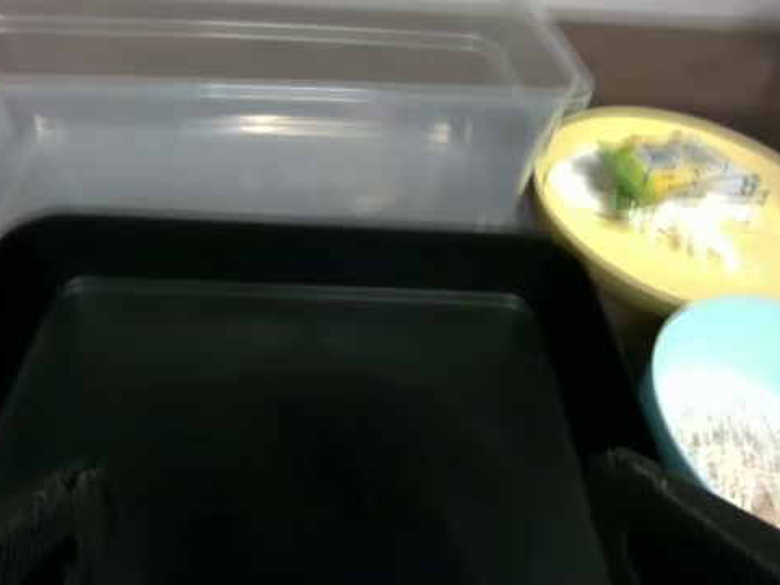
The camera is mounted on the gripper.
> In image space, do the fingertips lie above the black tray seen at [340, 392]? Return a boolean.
False
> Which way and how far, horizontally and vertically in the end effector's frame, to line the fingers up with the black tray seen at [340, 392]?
2 mm left, 72 mm down
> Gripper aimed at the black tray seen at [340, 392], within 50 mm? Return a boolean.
False
